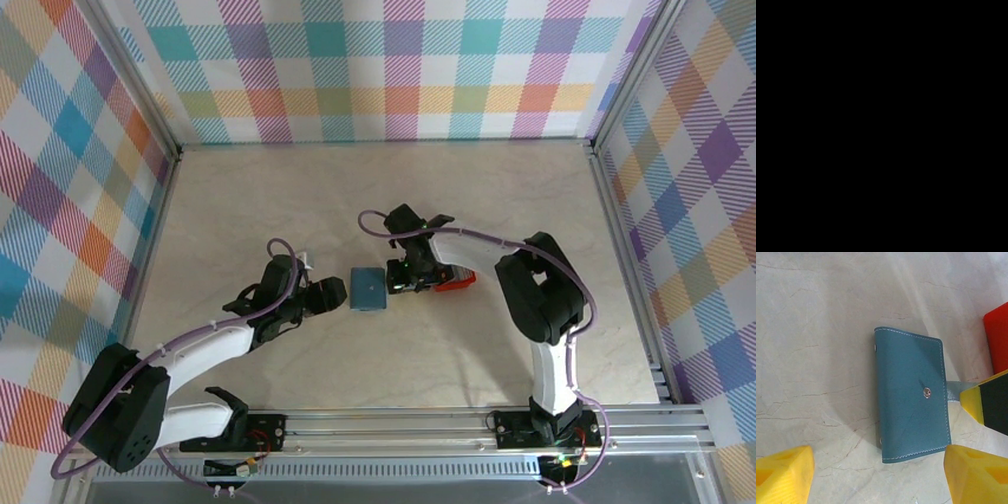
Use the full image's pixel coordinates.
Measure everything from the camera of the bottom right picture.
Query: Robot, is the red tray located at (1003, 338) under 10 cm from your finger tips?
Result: no
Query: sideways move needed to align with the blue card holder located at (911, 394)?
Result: 0.028 m right
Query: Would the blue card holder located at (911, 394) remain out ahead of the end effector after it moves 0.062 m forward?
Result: yes
